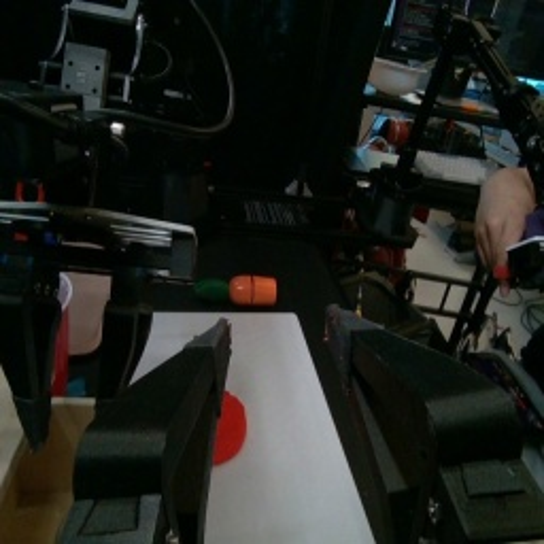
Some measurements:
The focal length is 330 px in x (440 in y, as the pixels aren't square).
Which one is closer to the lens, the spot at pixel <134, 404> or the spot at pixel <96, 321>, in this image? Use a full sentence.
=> Of the two, the spot at pixel <134, 404> and the spot at pixel <96, 321>, the one nearest the camera is the spot at pixel <134, 404>.
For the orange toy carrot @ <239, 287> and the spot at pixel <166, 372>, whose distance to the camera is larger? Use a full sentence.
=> Of the pair the orange toy carrot @ <239, 287> and the spot at pixel <166, 372>, the one farther out is the orange toy carrot @ <239, 287>.
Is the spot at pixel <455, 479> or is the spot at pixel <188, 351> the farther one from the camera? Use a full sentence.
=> Between the spot at pixel <455, 479> and the spot at pixel <188, 351>, the greater distance from the camera belongs to the spot at pixel <188, 351>.
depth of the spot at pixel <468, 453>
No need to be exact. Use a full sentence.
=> In camera coordinates, the spot at pixel <468, 453> has a depth of 0.07 meters.
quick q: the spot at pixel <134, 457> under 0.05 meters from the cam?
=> no
